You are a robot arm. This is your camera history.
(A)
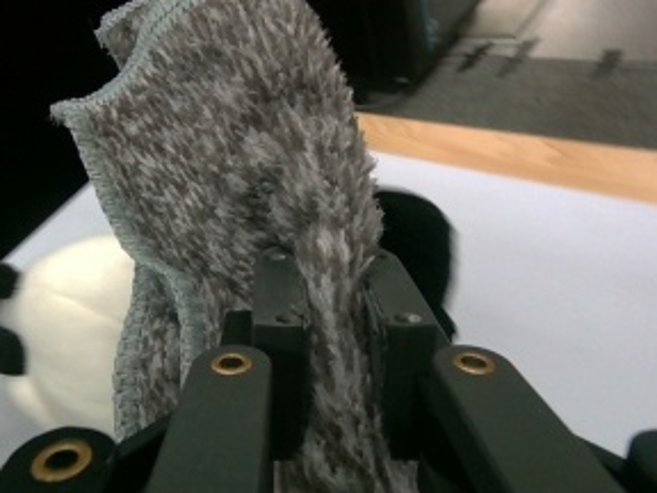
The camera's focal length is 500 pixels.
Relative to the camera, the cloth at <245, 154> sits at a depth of 4.4in.
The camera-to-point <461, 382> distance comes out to 2.7in.
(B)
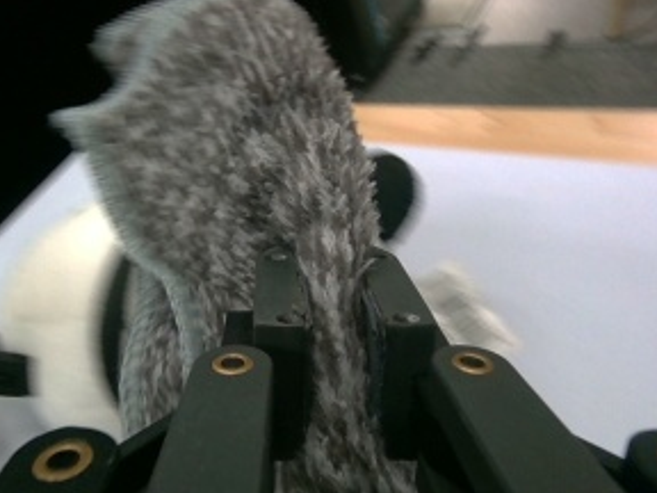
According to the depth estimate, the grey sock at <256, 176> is 4.2in from the camera.
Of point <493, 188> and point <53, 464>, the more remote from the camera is point <493, 188>.
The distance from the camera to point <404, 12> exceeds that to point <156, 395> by 62.9in.
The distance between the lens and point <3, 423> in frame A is 14.5in.
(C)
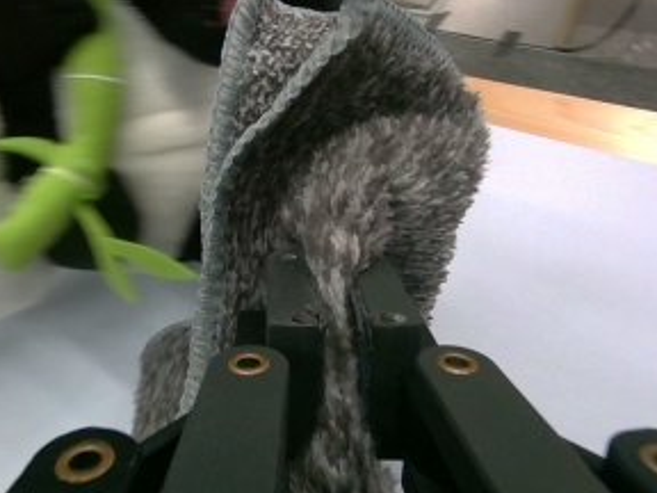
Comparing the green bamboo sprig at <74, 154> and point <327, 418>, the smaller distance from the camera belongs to point <327, 418>.
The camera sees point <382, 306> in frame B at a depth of 3.3in.
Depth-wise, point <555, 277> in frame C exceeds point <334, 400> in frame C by 6.8in.
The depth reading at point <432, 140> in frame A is 18.6in.
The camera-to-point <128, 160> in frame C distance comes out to 6.5in.
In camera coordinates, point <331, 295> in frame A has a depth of 3.6in.
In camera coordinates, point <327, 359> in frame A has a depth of 3.4in.
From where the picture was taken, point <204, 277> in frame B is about 4.3in away.
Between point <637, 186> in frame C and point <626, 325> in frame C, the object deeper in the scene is point <637, 186> in frame C.
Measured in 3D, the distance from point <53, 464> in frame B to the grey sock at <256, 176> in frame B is 2.7in.
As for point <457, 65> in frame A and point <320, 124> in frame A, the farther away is point <457, 65> in frame A.
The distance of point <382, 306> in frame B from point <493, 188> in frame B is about 10.8in.
